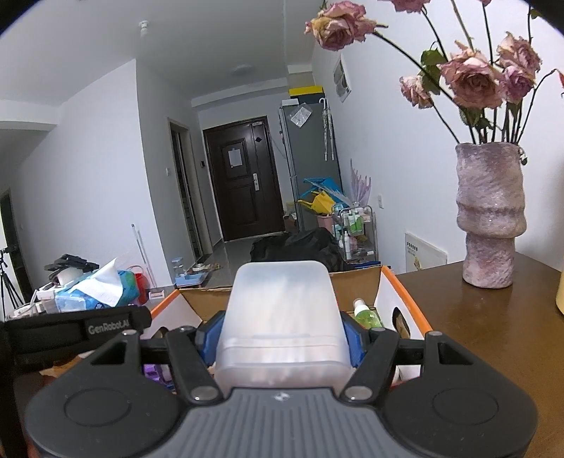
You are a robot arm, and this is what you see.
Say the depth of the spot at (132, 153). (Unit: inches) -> approx. 89.5 inches
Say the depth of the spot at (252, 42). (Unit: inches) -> approx. 94.2 inches
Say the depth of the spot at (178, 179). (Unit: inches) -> approx. 128.0 inches
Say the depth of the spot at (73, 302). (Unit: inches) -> approx. 12.2 inches
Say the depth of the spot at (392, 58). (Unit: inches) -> approx. 36.3 inches
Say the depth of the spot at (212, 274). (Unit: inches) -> approx. 122.7 inches
